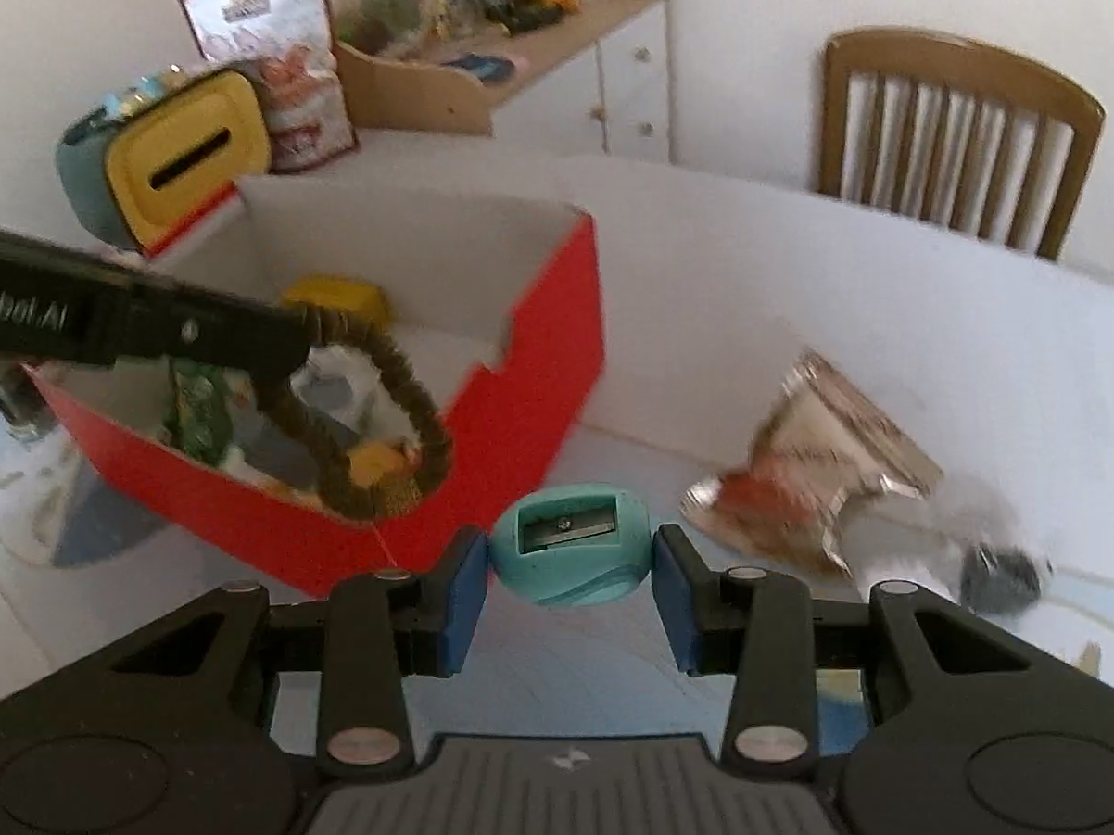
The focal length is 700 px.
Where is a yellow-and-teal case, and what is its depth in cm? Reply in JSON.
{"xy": [169, 158], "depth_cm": 53.0}
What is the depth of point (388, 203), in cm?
40.4
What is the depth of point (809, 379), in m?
0.33
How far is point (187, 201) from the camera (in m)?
0.57
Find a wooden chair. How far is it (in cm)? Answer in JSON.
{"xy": [956, 139], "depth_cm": 92.9}
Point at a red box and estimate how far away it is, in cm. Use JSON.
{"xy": [549, 352], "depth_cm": 33.4}
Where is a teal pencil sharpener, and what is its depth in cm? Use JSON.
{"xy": [574, 544], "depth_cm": 13.3}
